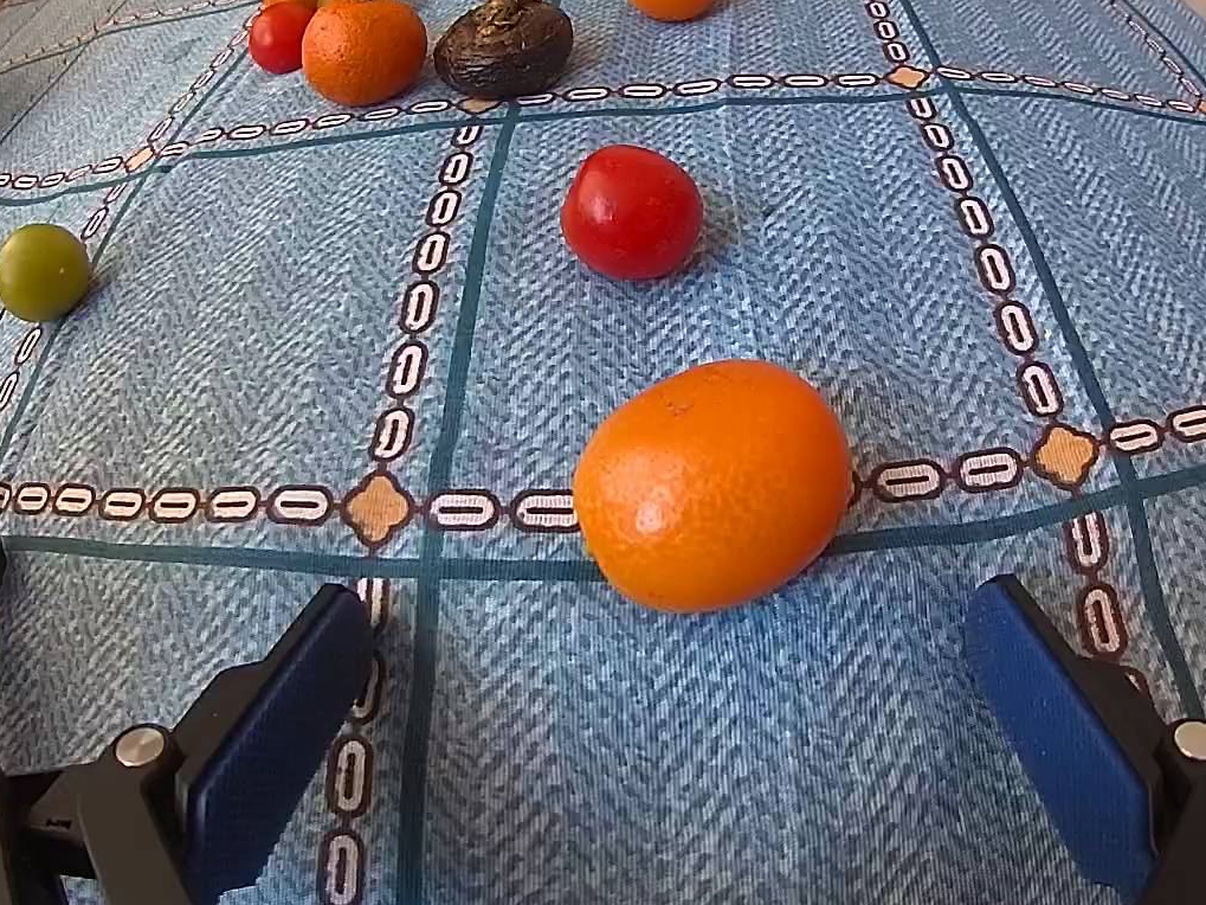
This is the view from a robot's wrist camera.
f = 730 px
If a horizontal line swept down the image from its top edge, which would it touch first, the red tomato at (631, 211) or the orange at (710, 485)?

The red tomato.

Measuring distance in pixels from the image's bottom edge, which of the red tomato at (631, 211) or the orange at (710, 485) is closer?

The orange.

